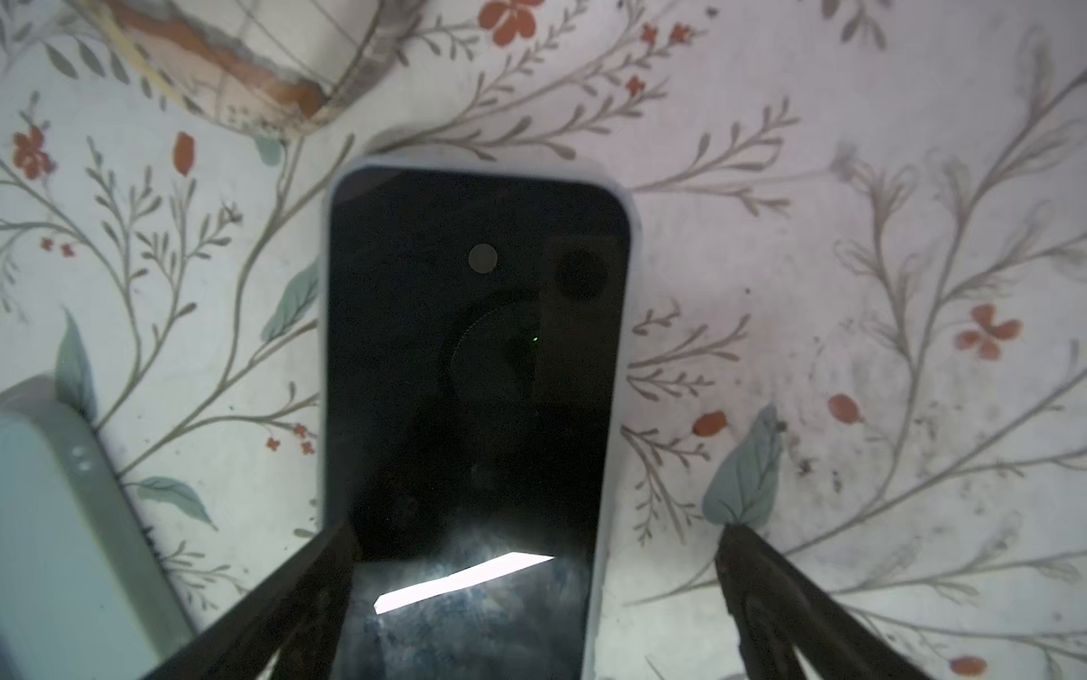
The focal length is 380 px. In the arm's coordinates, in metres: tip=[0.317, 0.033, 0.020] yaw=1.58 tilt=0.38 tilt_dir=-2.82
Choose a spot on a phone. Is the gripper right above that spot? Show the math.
Phone: pixel (477, 263)
Spot straight below the gripper: (543, 538)
Error right in the picture ≈ -0.016 m
Error up in the picture ≈ 0.066 m
Picture right, in the arm's axes = (cos(yaw), sin(yaw)) = (cos(1.58), sin(1.58)) = (-0.009, 1.000)
Picture up, in the arm's axes = (-sin(yaw), cos(yaw)) = (-1.000, -0.009)
Move = error right × picture right + error up × picture up = -0.016 × (-0.009, 1.000) + 0.066 × (-1.000, -0.009) = (-0.066, -0.017) m
Target = tip + move = (0.317, 0.033) + (-0.066, -0.017) = (0.251, 0.016) m
Distance to move = √((-0.066)² + (-0.017)²) = 0.068 m
Lined up (within 0.02 m)? 0.068 ≥ 0.02, so no
